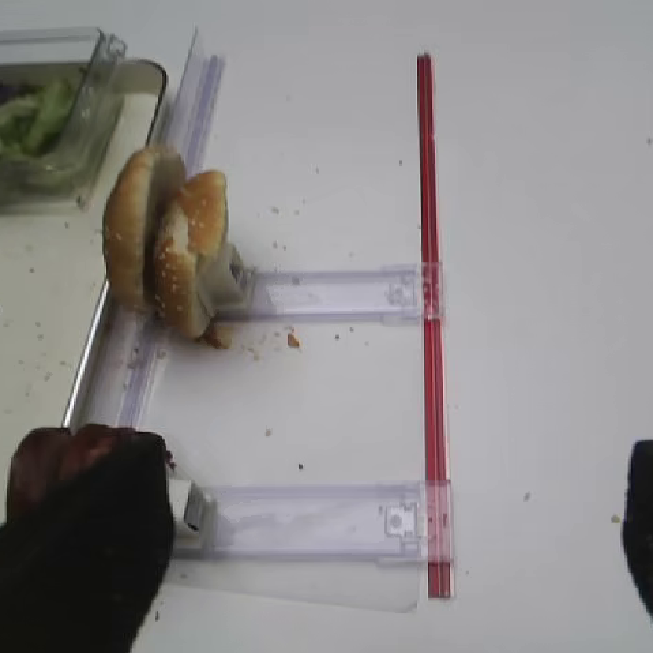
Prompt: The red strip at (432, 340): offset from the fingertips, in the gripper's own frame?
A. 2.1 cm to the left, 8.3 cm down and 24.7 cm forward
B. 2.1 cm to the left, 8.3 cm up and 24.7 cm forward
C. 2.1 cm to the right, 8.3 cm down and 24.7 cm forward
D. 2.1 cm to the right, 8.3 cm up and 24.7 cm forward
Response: C

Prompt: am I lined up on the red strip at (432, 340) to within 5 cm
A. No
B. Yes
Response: A

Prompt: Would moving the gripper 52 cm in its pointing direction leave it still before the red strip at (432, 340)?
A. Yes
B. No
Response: B

